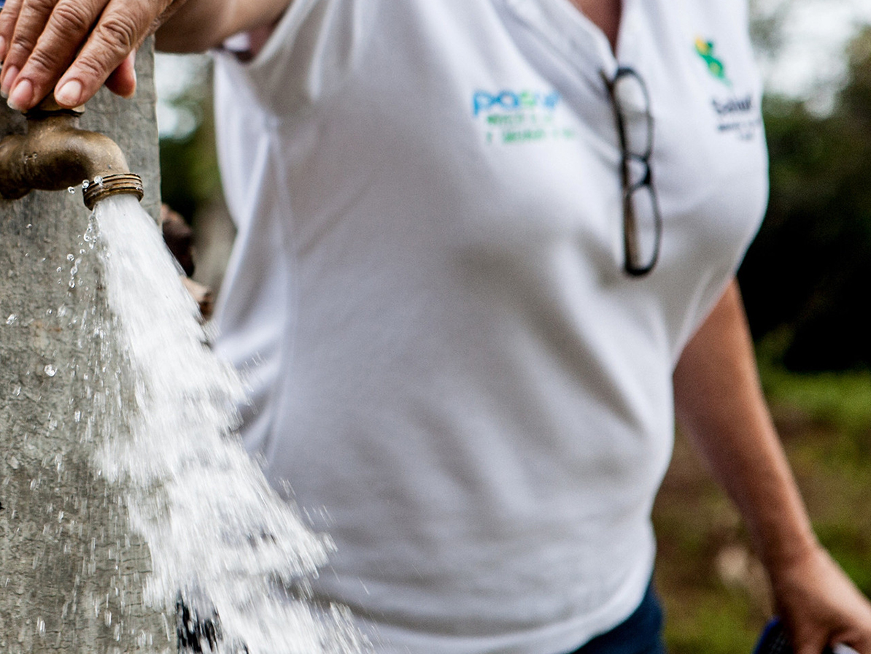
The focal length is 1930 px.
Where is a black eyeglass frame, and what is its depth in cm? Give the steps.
Pixel: (627, 179)
Opposite edges: (625, 67), (645, 274)
Span in the image = √((645 - 625)² + (274 - 67)²) = 208 px
Actual span ≈ 14.1 cm
Depth = focal length × actual span / span in the image = 1930 × 14.1 / 208 = 130.8 cm
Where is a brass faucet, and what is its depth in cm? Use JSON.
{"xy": [56, 159], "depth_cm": 102.6}
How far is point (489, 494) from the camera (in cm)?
127.4
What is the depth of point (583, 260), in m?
1.28
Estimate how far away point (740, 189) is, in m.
1.38
